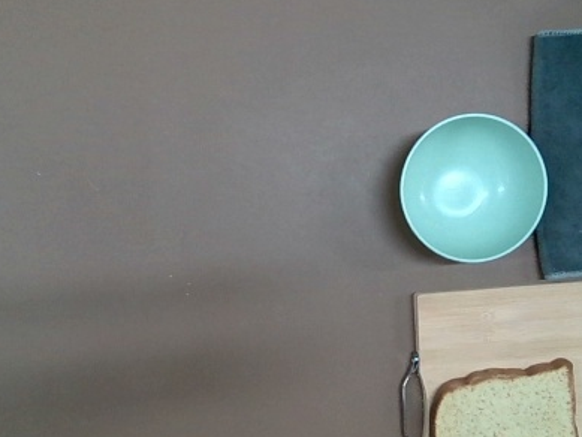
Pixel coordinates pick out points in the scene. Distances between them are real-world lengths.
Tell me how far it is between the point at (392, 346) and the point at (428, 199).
~15.0 cm
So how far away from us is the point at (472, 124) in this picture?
~53.8 cm
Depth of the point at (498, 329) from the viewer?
~56.7 cm
